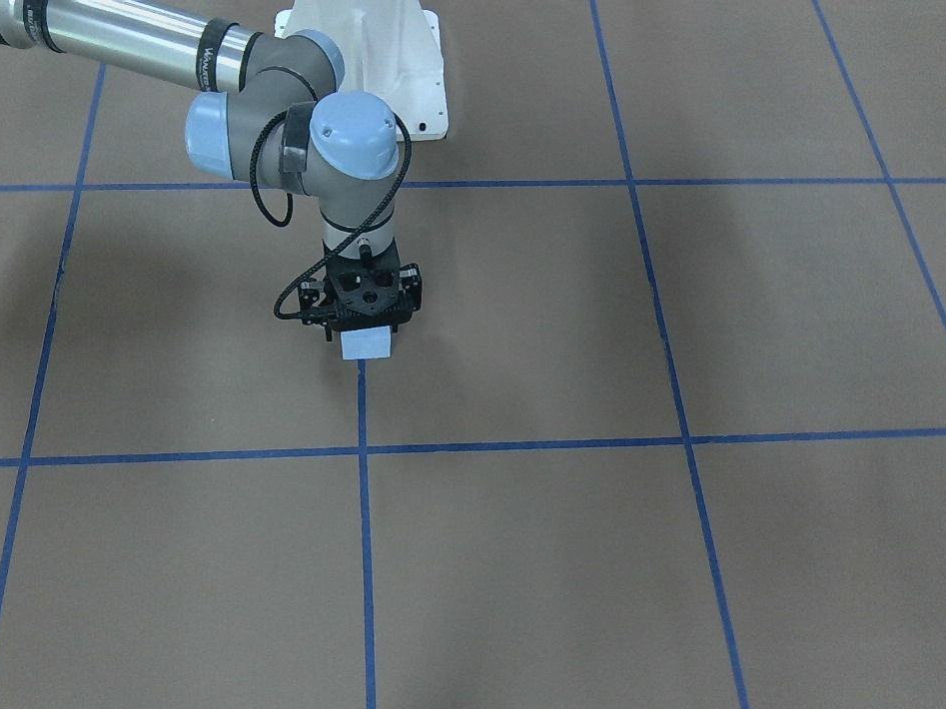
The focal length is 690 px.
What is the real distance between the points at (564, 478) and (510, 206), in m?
0.404
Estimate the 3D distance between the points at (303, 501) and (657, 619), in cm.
42.1
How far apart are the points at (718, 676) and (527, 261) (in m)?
0.554
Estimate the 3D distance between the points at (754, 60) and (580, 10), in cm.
29.8
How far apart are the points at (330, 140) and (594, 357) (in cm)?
47.7
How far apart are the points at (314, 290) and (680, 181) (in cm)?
59.7
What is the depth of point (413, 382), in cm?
87.6
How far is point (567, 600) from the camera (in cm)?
77.5
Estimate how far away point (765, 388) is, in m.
0.891
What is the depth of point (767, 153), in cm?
106.4
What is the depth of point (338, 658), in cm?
73.8
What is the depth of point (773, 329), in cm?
93.1
